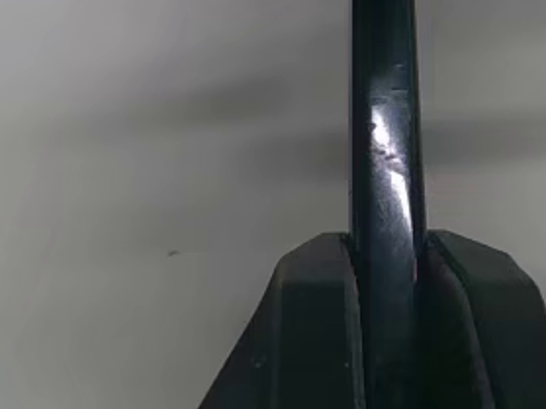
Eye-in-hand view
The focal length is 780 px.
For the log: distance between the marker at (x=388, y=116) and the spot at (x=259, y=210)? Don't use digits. four inches
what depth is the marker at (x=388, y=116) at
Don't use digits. four inches
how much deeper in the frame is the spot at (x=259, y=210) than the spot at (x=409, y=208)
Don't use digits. four inches
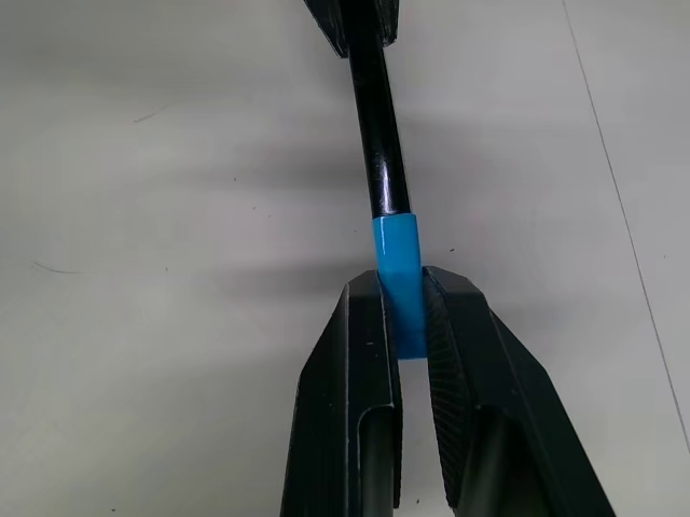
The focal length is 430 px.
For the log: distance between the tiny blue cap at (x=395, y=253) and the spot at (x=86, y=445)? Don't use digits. five inches
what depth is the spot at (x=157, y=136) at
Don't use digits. seven inches
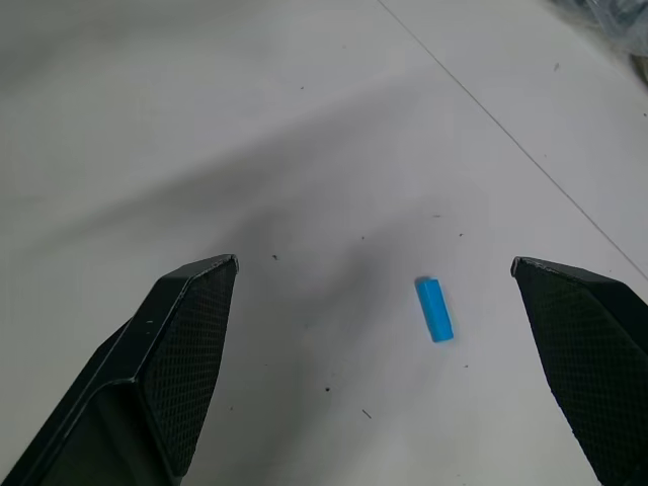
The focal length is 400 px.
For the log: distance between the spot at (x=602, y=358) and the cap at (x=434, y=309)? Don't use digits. five inches
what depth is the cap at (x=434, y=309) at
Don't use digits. eight inches
